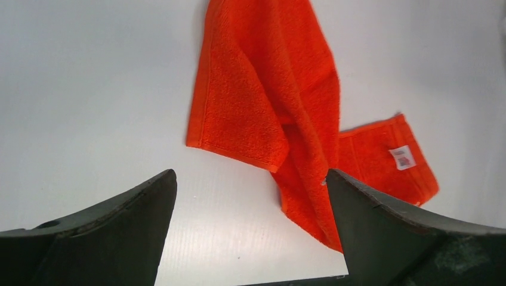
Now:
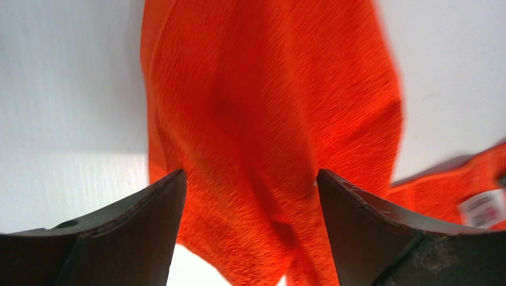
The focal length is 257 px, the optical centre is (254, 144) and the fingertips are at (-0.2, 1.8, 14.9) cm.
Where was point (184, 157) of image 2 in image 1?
[224, 72]
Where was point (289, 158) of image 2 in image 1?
[288, 85]
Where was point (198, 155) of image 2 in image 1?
[234, 68]
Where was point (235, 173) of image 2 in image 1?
[258, 85]
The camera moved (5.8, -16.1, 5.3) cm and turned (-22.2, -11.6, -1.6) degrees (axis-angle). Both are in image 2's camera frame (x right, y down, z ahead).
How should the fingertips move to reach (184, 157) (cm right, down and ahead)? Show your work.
In image 1: (224, 72)
Lens distortion: small
Corrected for the turn = (224, 72) rotated by (22.2, 11.6, 1.6) degrees = (280, -56)
Shift in y = -56 - 157 = -213 px
Pixels from centre = -56 - 144 = -200 px
Depth = (focal length * move down - pixels from centre * move ahead) / shift = (257 * (-16.1) - (-200) * 5.3) / (-213) = (-4137.7 - (-1060)) / (-213) = -3077.7 / (-213) = 14.4 cm
Right of the camera = (x - centre x) * depth / focal length = (184 - 254) * 14.4 / 257 = -3.9 cm
Down from the camera = (y - centre y) * depth / focal length = (157 - 144) * 14.4 / 257 = 0.7 cm
Offset = (right, down, depth) - fingertips = (-3.9, 0.7, 14.4) - (-0.2, 1.8, 14.9) = (-3.7, -1.1, -0.5) cm
Would closing now pinch that exact spot? maybe
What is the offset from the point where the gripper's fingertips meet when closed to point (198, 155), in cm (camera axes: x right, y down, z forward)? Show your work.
In image 1: (234, 68)
Lens distortion: small
Corrected for the turn = (234, 68) rotated by (22.2, 11.6, 1.6) degrees = (293, -63)
Shift in y = -63 - 155 = -218 px
Pixels from centre = -63 - 144 = -207 px
Depth = (focal length * move down - pixels from centre * move ahead) / shift = (257 * (-16.1) - (-207) * 5.3) / (-218) = (-4137.7 - (-1097.1)) / (-218) = -3040.6 / (-218) = 13.9 cm
Right of the camera = (x - centre x) * depth / focal length = (198 - 254) * 13.9 / 257 = -3.0 cm
Down from the camera = (y - centre y) * depth / focal length = (155 - 144) * 13.9 / 257 = 0.6 cm
Offset = (right, down, depth) - fingertips = (-3.0, 0.6, 13.9) - (-0.2, 1.8, 14.9) = (-2.8, -1.2, -1.0) cm
Would closing now pinch that exact spot? maybe
